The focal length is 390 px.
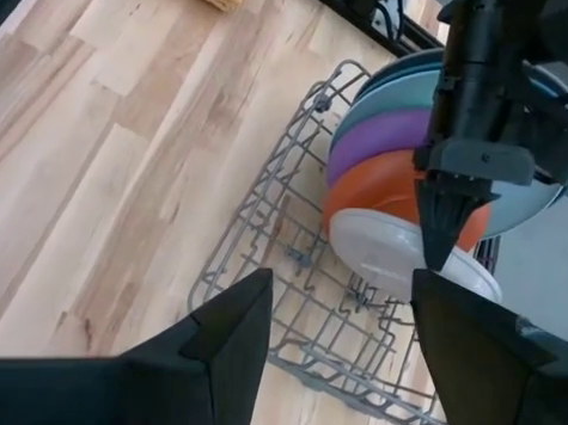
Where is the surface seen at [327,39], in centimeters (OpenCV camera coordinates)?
(6.8, -26.9, 59.9)

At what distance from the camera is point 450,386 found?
8.2 cm

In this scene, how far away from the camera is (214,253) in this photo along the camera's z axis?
18.37 inches

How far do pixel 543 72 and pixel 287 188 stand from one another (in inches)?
12.28

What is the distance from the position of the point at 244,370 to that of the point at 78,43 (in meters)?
0.493

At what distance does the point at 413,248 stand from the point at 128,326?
30.3 centimetres

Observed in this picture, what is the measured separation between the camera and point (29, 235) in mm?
399

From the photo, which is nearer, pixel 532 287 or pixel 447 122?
pixel 447 122

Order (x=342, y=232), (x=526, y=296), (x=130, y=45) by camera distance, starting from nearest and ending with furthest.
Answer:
(x=342, y=232) < (x=130, y=45) < (x=526, y=296)

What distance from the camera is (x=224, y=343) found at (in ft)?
0.212

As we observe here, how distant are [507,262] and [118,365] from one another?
2069 mm

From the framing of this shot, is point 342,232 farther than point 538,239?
No

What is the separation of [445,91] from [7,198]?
0.417 metres

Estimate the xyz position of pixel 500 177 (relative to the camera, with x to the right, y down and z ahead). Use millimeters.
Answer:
(126, -21, 218)

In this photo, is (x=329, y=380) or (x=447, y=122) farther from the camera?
(x=329, y=380)

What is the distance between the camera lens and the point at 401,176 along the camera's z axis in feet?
1.180

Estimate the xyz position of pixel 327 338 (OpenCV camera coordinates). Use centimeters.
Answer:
(5.5, 16.0, 48.9)

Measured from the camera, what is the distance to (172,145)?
0.473 metres

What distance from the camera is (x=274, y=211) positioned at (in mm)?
508

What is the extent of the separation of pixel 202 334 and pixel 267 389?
0.436 meters

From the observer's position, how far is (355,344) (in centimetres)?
50.0

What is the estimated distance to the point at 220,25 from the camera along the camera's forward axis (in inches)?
20.88

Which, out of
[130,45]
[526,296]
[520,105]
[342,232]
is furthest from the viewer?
[526,296]
